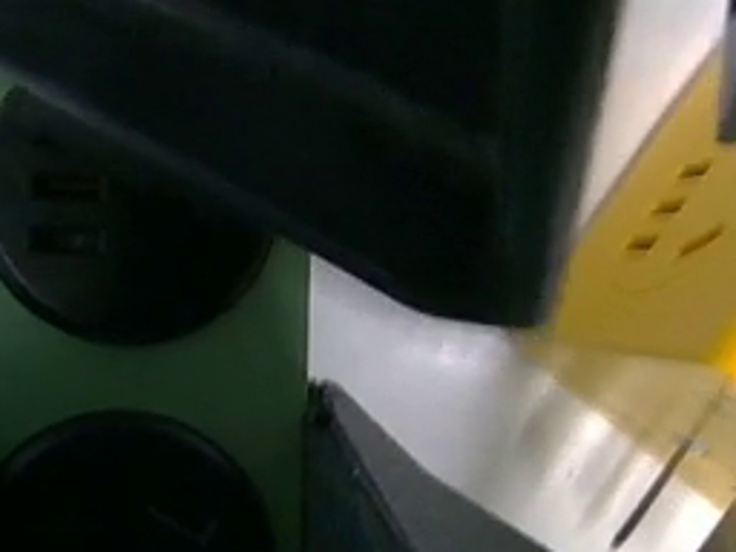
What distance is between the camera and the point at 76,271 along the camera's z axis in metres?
0.130

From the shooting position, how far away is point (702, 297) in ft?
0.459

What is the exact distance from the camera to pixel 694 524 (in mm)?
191

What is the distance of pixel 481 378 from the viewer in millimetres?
180

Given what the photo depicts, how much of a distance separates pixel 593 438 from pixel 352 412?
69 millimetres

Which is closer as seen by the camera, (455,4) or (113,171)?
(455,4)

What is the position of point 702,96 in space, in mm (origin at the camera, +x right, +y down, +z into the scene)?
(50, -27, 180)

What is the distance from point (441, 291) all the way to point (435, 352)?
10.1cm

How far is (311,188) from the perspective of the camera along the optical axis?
0.078m

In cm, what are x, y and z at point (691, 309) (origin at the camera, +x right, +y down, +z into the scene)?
(3.7, 0.4, 14.1)

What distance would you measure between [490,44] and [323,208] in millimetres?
22

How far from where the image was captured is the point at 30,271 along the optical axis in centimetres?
12.9

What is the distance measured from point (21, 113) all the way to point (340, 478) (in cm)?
5.8

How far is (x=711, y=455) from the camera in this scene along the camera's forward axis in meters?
0.163

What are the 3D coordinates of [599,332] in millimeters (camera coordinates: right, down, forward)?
(30, 7, 157)

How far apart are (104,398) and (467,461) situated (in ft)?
0.221

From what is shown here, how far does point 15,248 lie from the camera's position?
0.422 ft

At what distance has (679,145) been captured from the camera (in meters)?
0.175

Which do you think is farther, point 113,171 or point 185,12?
point 113,171

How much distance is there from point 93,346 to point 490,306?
0.068 metres
